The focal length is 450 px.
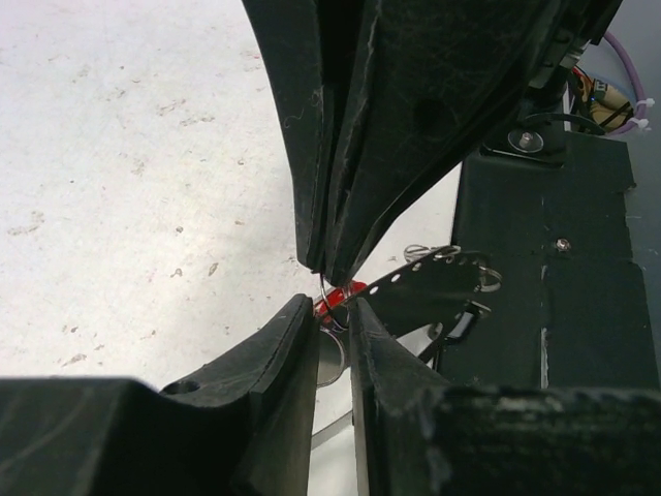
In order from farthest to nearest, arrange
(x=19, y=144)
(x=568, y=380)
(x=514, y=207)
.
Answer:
(x=19, y=144), (x=514, y=207), (x=568, y=380)

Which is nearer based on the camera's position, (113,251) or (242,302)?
(242,302)

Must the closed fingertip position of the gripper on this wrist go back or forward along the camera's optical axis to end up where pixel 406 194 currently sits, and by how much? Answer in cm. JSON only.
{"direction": "back", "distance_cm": 5.0}

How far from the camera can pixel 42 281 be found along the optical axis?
1.004 feet

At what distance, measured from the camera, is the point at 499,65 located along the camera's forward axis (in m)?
0.063

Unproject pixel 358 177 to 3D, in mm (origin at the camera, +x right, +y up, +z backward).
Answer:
(6, 16, -100)

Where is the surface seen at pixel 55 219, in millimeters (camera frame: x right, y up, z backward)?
(-204, 21, -336)

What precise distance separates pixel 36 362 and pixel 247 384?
0.260 m

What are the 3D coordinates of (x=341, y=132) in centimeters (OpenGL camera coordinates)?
(0.2, 2.5, -9.8)

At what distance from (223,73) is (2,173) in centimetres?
20.7

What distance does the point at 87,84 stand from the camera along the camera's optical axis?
430mm

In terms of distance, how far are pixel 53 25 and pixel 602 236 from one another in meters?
0.577

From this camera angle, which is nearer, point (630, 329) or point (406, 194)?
point (406, 194)

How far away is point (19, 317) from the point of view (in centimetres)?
29.0

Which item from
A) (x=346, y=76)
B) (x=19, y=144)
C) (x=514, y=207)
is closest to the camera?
(x=346, y=76)

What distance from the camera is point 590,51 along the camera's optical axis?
472mm

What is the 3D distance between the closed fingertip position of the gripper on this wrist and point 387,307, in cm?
2.4

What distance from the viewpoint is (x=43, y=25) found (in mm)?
490

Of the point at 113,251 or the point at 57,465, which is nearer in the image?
the point at 57,465

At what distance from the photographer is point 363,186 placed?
101 mm

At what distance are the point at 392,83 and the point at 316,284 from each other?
0.771ft

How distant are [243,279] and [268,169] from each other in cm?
10.4

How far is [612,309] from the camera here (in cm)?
29.2

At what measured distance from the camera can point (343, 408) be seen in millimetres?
257

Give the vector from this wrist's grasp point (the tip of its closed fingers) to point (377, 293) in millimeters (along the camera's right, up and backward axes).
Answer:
(17, 2, -12)

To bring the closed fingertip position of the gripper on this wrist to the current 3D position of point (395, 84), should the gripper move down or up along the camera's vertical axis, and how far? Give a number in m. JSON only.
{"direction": "up", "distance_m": 0.047}

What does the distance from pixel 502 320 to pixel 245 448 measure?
267 millimetres
